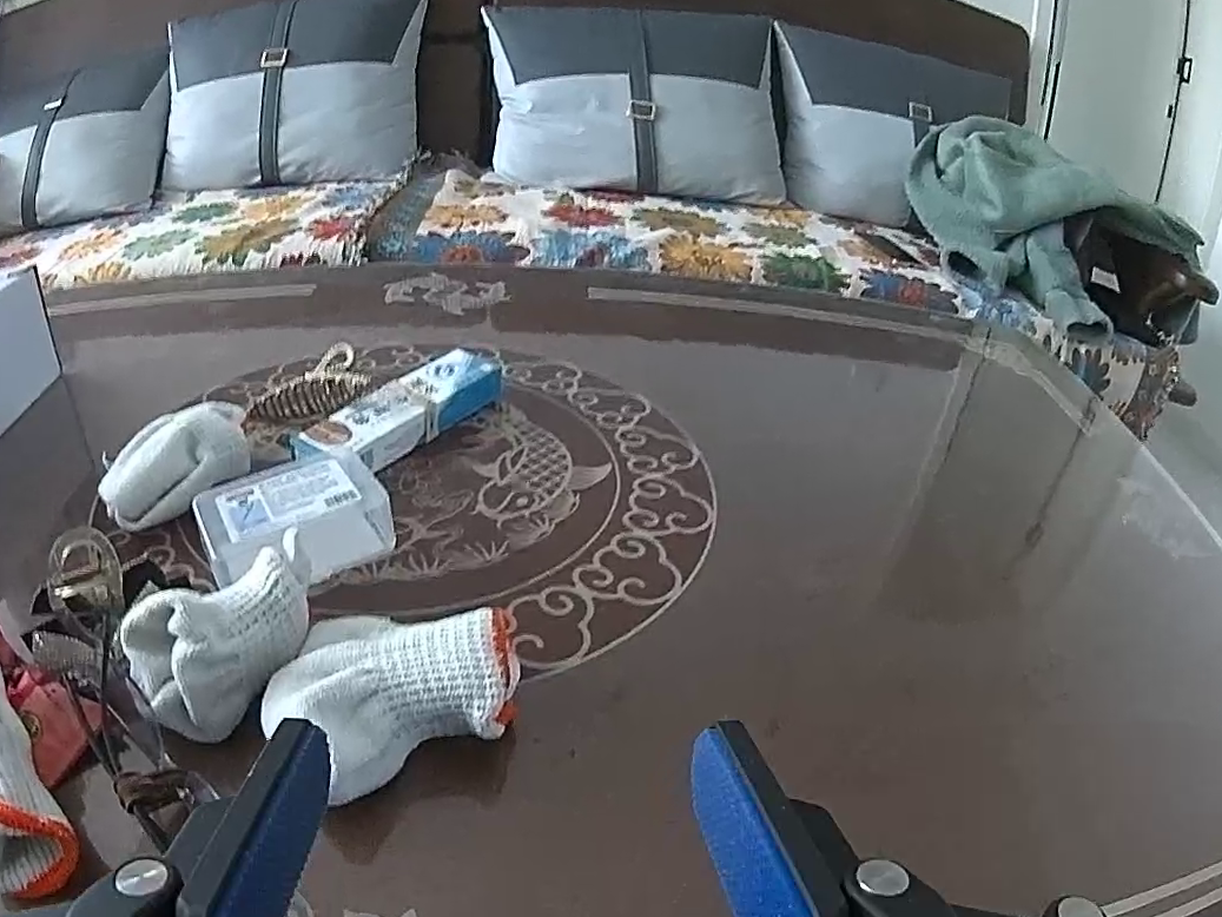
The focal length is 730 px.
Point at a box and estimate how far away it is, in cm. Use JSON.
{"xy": [338, 512], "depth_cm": 33.4}
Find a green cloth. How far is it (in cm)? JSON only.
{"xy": [993, 192], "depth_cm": 94.8}
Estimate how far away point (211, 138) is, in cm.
121.8
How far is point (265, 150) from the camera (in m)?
1.226
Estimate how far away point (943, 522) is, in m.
0.389
